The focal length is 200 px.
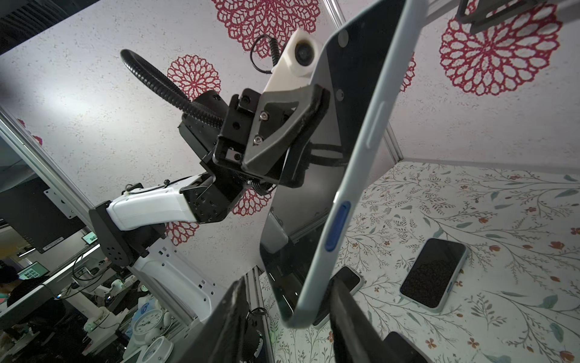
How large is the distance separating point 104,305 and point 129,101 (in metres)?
1.038

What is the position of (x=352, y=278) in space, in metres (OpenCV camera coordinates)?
(0.154, 0.231, 0.490)

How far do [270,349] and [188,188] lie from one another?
413 mm

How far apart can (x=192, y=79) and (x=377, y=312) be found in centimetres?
78.7

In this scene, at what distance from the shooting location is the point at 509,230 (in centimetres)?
39.1

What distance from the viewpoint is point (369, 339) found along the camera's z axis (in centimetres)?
6.1

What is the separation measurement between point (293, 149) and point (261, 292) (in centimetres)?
63.3

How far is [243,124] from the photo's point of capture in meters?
0.182

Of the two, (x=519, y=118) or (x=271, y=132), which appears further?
(x=519, y=118)

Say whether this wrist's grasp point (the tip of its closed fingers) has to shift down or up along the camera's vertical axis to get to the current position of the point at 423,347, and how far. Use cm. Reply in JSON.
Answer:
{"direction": "down", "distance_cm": 20.5}

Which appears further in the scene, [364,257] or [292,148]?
[364,257]

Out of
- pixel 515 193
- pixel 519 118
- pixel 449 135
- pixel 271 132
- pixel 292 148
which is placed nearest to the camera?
pixel 292 148

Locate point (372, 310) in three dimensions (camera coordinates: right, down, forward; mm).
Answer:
(172, 255, 413)

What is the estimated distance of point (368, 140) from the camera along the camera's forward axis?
0.246ft

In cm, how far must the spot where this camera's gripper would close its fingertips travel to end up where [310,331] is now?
45.3

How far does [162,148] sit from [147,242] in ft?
1.206

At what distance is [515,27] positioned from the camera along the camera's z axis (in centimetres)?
40.4

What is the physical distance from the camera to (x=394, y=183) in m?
0.729

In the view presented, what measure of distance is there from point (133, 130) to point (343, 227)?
30.54 inches

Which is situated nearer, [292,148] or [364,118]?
[364,118]

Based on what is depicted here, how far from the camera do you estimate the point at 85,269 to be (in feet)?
2.389

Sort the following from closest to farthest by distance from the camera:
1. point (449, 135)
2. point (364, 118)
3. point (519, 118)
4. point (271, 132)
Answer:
point (364, 118) → point (271, 132) → point (519, 118) → point (449, 135)

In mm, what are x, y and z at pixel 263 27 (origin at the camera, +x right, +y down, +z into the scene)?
(-87, -485, 703)

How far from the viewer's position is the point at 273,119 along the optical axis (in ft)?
0.556

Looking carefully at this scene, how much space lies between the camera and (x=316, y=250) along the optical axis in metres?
0.083

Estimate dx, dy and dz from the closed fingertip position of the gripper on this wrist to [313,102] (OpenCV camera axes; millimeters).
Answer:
(16, -91, 25)

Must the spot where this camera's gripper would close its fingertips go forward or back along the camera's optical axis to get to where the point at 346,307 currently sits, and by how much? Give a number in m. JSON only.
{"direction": "back", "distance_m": 0.020}
